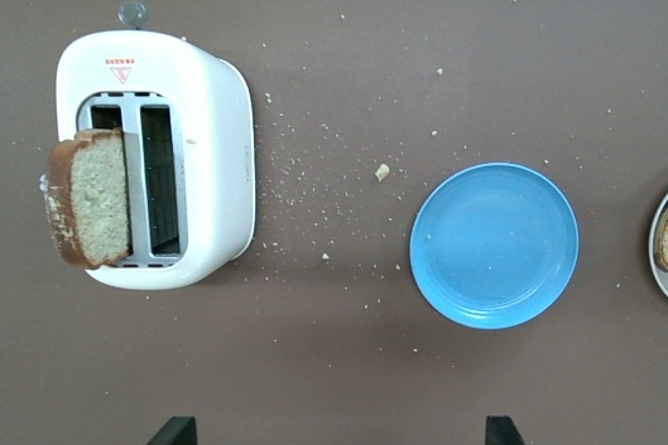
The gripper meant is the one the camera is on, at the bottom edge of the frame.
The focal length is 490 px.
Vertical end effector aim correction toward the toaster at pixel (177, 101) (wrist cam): up
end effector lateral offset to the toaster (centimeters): left 15.4
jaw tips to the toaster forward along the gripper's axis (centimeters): 25.5
